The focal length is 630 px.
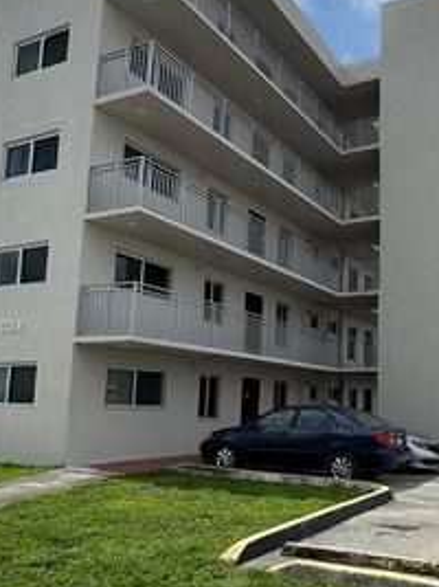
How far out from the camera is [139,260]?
16499 millimetres

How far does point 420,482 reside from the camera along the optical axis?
11.9 m

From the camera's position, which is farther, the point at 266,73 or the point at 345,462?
the point at 266,73

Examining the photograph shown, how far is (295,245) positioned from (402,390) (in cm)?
608

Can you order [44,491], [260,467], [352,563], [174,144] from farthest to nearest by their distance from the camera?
[174,144] > [260,467] > [44,491] > [352,563]

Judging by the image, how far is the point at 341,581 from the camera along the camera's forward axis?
5.06 m

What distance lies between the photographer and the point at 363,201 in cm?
2566

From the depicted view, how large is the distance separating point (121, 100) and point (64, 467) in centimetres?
817

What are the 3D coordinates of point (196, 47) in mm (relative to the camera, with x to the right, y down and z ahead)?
(-448, -6614, 17849)

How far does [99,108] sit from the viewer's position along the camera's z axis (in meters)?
15.7

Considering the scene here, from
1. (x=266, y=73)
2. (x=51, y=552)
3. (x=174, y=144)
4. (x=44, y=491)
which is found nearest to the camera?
(x=51, y=552)

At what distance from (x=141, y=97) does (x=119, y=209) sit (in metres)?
2.65

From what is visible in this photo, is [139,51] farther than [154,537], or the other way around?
[139,51]

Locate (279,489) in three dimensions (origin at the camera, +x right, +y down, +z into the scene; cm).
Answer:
(104, 322, 1022)

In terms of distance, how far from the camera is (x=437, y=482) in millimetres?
11998

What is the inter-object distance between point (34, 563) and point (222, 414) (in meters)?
13.0

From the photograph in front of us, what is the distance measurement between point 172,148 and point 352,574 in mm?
14348

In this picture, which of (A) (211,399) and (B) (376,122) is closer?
(A) (211,399)

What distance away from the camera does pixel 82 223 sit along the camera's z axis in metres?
15.0

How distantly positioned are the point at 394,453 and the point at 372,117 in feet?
59.8

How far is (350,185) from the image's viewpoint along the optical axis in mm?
27059

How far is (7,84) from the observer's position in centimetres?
1781

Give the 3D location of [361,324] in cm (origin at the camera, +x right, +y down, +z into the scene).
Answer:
(657, 140, 2809)
